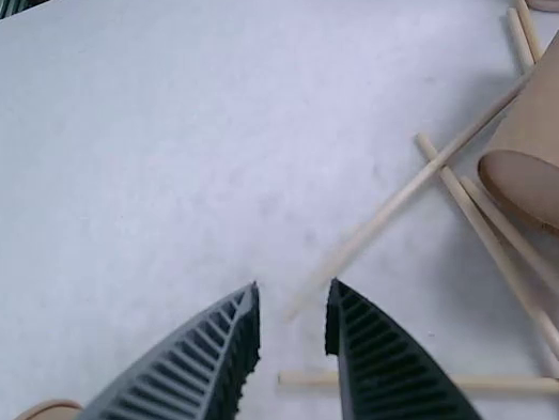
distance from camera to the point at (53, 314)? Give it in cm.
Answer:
21.9 cm
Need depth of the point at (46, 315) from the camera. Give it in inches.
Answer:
8.7 in
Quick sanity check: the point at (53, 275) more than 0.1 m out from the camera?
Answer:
yes
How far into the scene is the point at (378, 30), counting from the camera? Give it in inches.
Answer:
9.7 in
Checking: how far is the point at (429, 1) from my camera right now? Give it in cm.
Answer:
24.6 cm
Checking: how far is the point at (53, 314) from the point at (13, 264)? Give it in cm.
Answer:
3.8 cm
